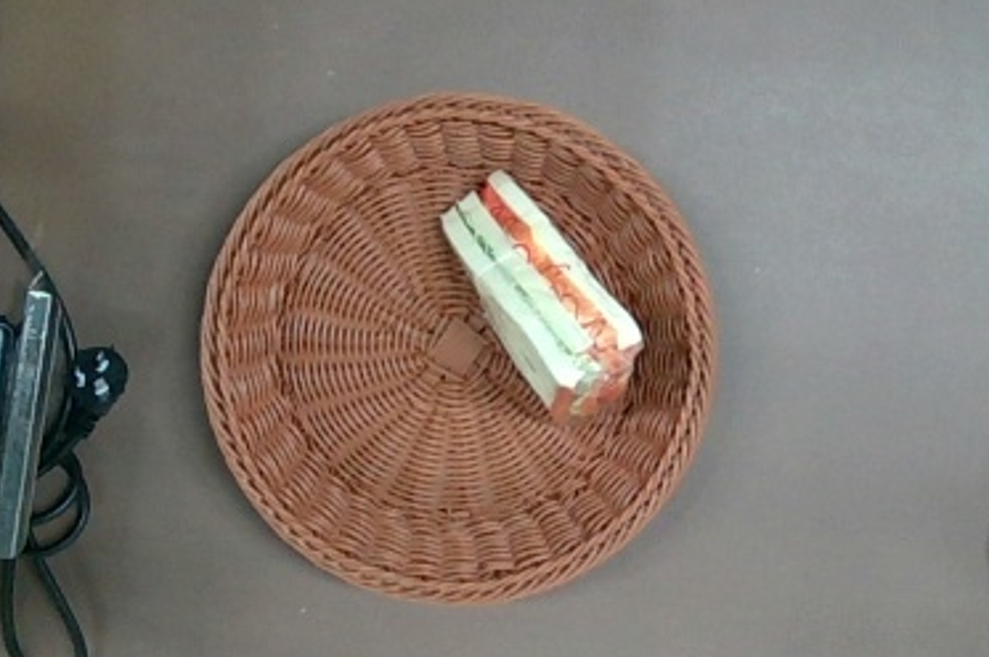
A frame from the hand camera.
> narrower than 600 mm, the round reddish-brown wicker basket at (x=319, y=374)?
Yes
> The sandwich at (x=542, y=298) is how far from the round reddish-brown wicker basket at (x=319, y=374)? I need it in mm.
About 158 mm
